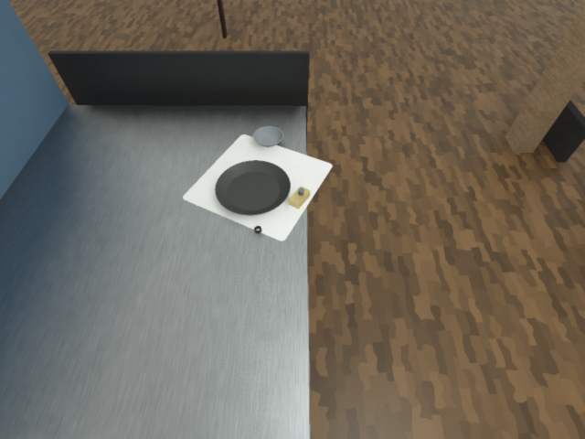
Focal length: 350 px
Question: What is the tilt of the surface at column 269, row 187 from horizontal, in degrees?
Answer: 0°

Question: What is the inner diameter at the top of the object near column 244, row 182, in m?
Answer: 0.217 m

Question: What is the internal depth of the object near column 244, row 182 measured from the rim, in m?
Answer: 0.019 m

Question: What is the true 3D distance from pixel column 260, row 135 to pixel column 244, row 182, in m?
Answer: 0.218 m

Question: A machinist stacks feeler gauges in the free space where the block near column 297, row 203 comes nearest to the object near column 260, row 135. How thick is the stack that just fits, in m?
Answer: 0.201 m

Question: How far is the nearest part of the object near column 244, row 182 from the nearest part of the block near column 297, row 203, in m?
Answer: 0.008 m

